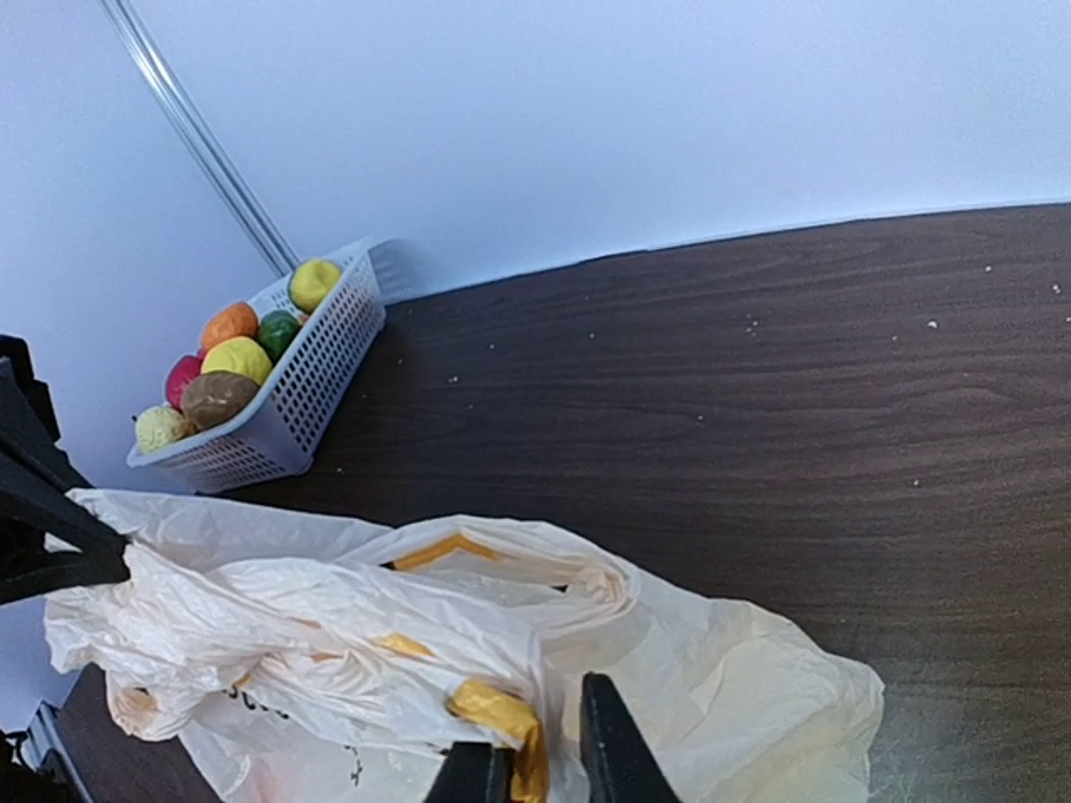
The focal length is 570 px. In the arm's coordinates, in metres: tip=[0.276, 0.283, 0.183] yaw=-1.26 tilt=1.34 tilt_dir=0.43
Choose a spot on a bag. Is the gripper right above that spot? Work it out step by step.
Bag: pixel (318, 653)
Going straight down, the gripper lands at: (552, 701)
Error right in the picture ~ -0.049 m
Error up in the picture ~ 0.013 m
Picture right, in the arm's axes = (cos(yaw), sin(yaw)) = (cos(-1.26), sin(-1.26)) = (0.306, -0.952)
Picture up, in the arm's axes = (-sin(yaw), cos(yaw)) = (0.952, 0.306)
Move = error right * picture right + error up * picture up = -0.049 * (0.306, -0.952) + 0.013 * (0.952, 0.306) = (-0.003, 0.051) m
New position = tip + move = (0.276, 0.283) + (-0.003, 0.051) = (0.273, 0.334) m
Distance to move = sqrt((-0.003)**2 + 0.051**2) = 0.051 m
Lined up (within 0.02 m)? 0.051 >= 0.02, so no
